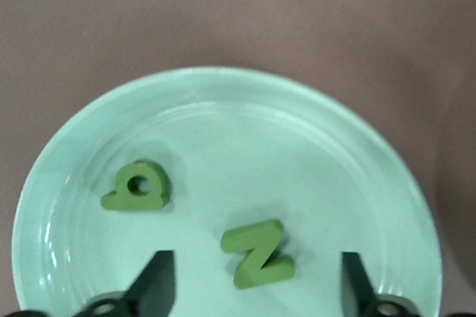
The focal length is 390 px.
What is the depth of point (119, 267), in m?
0.203
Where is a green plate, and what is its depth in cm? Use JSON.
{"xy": [252, 145], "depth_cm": 18.6}
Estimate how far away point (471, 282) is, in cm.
20.0
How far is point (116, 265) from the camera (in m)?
0.202
